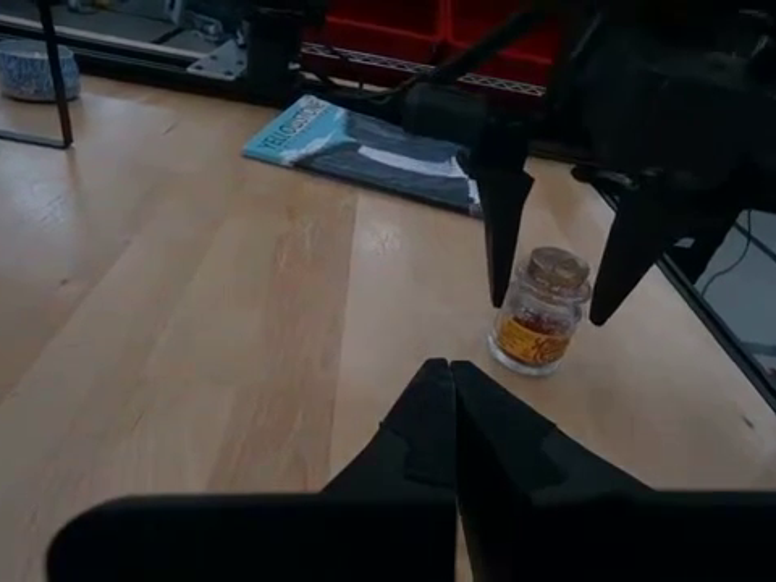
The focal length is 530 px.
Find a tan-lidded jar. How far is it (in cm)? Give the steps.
Pixel: (548, 293)
Opposite edges: (518, 370), (565, 251)
Size in pixels = sqrt((565 - 518)^2 + (370 - 251)^2) = 128 px
Real size: about 6.5 cm
Distance from the camera = focal length * real size / size in pixels = 530 * 6.5 / 128 = 26.9 cm
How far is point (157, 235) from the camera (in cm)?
31.6
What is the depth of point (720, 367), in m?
0.313
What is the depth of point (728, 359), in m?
0.321
